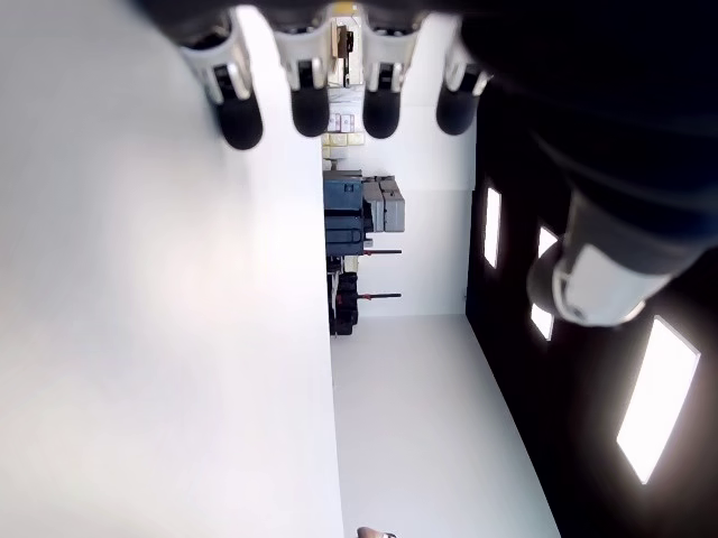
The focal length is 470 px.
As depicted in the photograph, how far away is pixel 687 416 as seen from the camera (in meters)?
1.644

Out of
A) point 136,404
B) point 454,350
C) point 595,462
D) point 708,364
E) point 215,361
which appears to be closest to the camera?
point 136,404

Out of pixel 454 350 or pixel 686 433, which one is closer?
pixel 686 433

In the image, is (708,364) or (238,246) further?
(708,364)

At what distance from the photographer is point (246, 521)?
14.8cm

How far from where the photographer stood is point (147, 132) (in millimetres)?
85

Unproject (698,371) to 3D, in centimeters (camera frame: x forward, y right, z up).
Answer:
(162.8, 157.9, -46.4)

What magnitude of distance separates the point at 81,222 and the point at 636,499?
260.2 cm

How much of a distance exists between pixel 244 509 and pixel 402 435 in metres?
3.058

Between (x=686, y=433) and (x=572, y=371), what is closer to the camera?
(x=686, y=433)

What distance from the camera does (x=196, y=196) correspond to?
0.386 ft

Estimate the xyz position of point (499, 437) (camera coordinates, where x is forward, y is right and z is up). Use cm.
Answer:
(297.4, 98.8, -114.9)

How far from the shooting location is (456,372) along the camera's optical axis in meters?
3.668

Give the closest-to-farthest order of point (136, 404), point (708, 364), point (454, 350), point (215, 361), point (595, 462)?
point (136, 404)
point (215, 361)
point (708, 364)
point (595, 462)
point (454, 350)

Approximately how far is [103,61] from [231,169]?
0.089 m

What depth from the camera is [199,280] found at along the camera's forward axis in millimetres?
120

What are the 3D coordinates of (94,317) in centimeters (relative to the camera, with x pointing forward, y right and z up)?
(6.7, -4.2, -0.8)

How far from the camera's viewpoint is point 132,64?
7.4cm

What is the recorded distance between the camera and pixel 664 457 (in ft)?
5.639

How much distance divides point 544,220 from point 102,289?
3419 millimetres

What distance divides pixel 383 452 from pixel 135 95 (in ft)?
10.029

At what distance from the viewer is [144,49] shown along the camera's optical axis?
0.078 meters

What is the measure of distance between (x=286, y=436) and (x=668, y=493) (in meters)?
2.297
